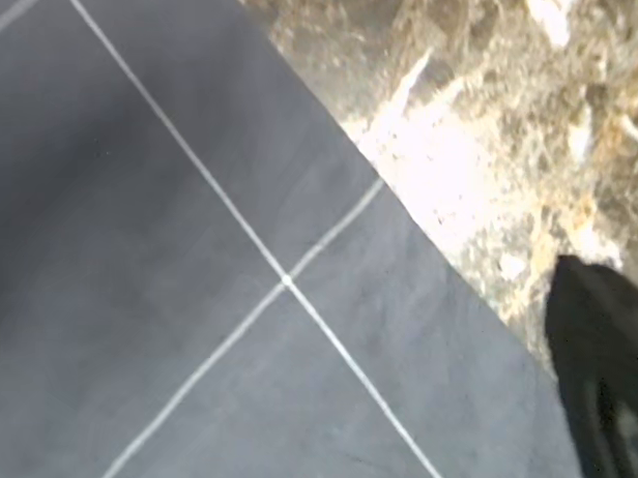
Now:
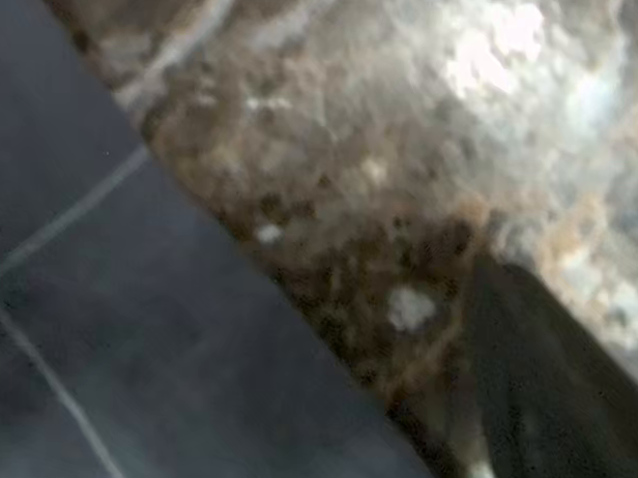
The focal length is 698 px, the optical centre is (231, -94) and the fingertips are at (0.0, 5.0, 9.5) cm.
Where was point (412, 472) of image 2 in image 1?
[526, 363]
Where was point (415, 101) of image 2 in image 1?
[500, 148]
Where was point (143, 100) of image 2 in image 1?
[367, 155]
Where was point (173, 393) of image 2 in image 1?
[402, 329]
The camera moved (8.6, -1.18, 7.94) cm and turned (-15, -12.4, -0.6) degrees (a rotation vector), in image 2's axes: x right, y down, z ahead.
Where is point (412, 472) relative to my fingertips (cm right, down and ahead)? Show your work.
In image 1: (526, 363)
Lens distortion: small
Corrected for the turn = (526, 363) rotated by (15, 12.4, 0.6) degrees = (667, 174)
Disparity in y = 174 - 472 = -298 px
Pixels from centre = 174 - (-94) = 268 px
Depth = (focal length * move down - pixels from centre * move ahead) / disparity = (698 * (-1.18) - 268 * 7.94) / (-298) = (-823.64 - 2127.92) / (-298) = -2951.56 / (-298) = 9.9 cm
Right of the camera ~ 2.6 cm
Down from the camera ~ 7.6 cm
From the fingertips = (right, down, depth) - fingertips = (2.6, 7.6, 9.9) - (0.0, 5.0, 9.5) = (2.6, 2.6, 0.4) cm
Between the fingers? no
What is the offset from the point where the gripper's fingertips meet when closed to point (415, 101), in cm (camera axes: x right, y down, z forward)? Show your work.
In image 1: (500, 148)
Lens distortion: small
Corrected for the turn = (500, 148) rotated by (15, 12.4, 0.6) degrees = (669, -25)
Disparity in x = 669 - 415 = 254 px
Pixels from centre = 669 - 231 = 438 px
Depth = (focal length * move right - pixels from centre * move ahead) / disparity = (698 * 8.6 - 438 * 7.94) / 254 = (6002.8 - 3477.72) / 254 = 2525.08 / 254 = 9.9 cm
Right of the camera ~ 2.6 cm
Down from the camera ~ 2.6 cm
From the fingertips = (right, down, depth) - fingertips = (2.6, 2.6, 9.9) - (0.0, 5.0, 9.5) = (2.6, -2.4, 0.4) cm
Between the fingers? no
